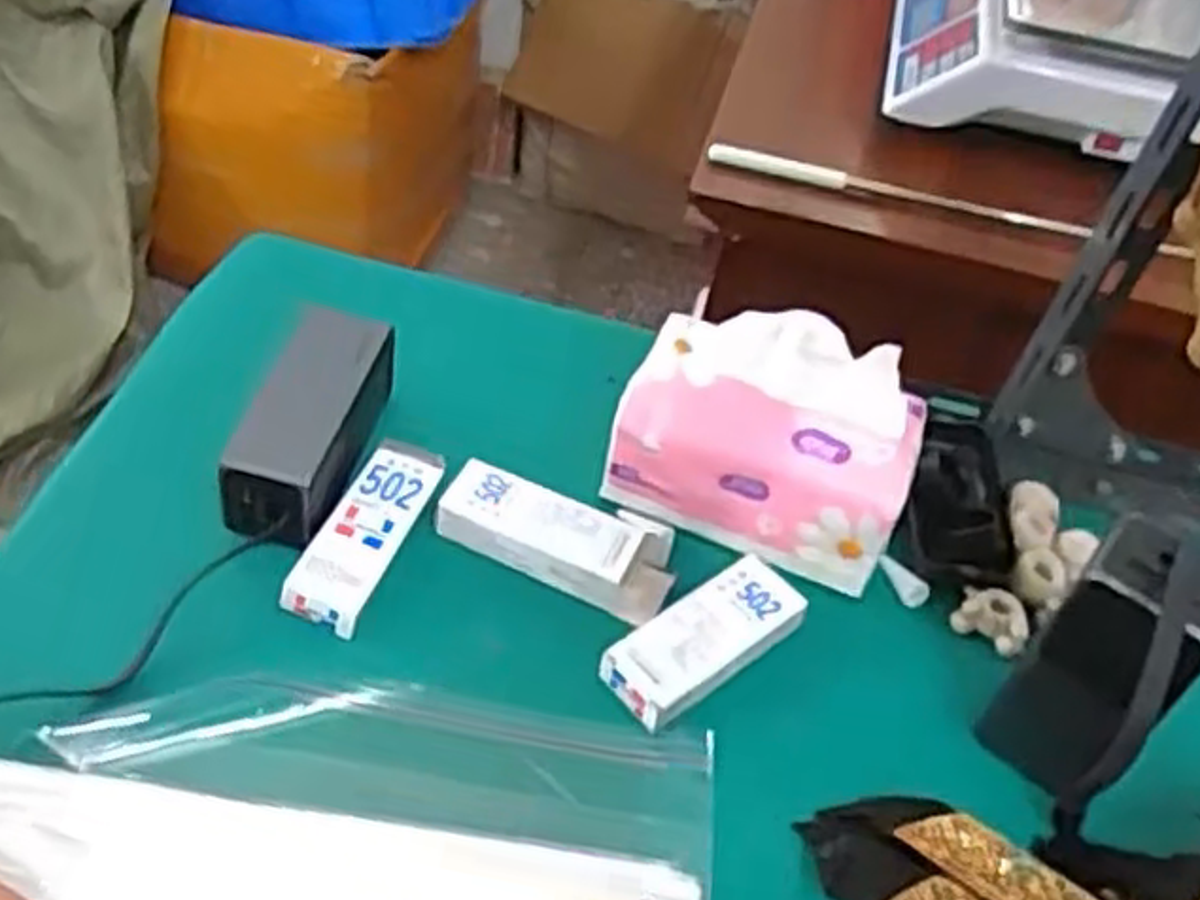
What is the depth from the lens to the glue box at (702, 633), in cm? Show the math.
Opposite edges: (618, 701), (788, 582)
True size parallel to the image plane ~ 9.8 cm
Apparent size = sqrt((788 - 618)**2 + (701 - 582)**2) = 208 px
Focal length ~ 1200 px
Distance from the camera = focal length * true size / apparent size = 1200 * 9.8 / 208 = 56.5 cm
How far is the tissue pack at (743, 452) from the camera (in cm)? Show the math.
Opposite edges: (626, 384), (908, 498)
True size parallel to the image plane ~ 15.7 cm
Apparent size = sqrt((908 - 626)**2 + (498 - 384)**2) = 304 px
Distance from the camera = focal length * true size / apparent size = 1200 * 15.7 / 304 = 62.0 cm
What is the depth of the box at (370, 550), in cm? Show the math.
Opposite edges: (410, 447), (311, 622)
True size parallel to the image plane ~ 10.0 cm
Apparent size = sqrt((410 - 311)**2 + (622 - 447)**2) = 201 px
Distance from the camera = focal length * true size / apparent size = 1200 * 10.0 / 201 = 59.7 cm
